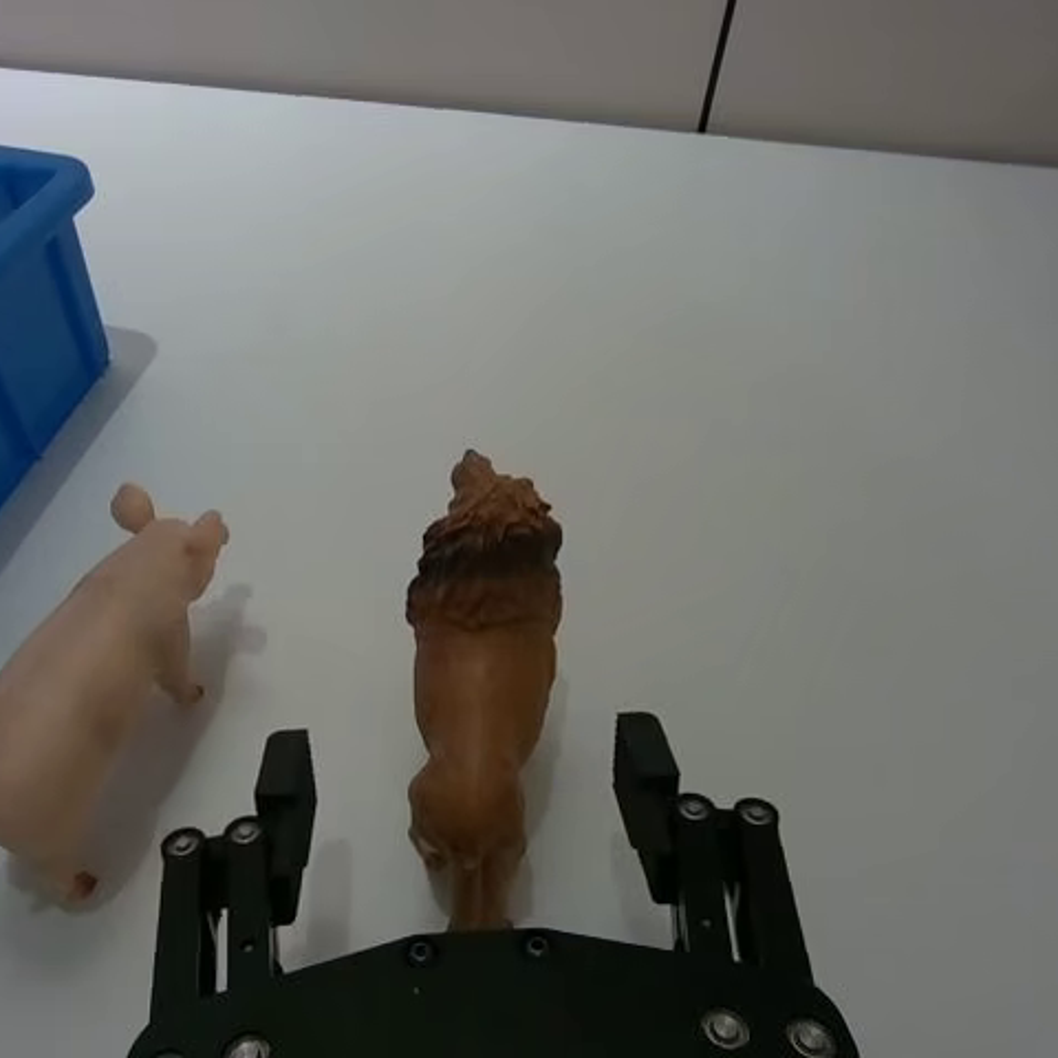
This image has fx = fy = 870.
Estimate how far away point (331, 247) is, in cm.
38.6
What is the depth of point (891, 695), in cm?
23.5
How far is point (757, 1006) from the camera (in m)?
0.10
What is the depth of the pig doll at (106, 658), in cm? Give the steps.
Real span ≈ 8.3 cm
Endpoints: (2, 846), (184, 518)
Span in pixels = √((184 - 2)² + (846 - 518)²) = 375 px
Distance from the camera = focal length · real span / span in pixels = 870 · 8.3 / 375 = 19.3 cm
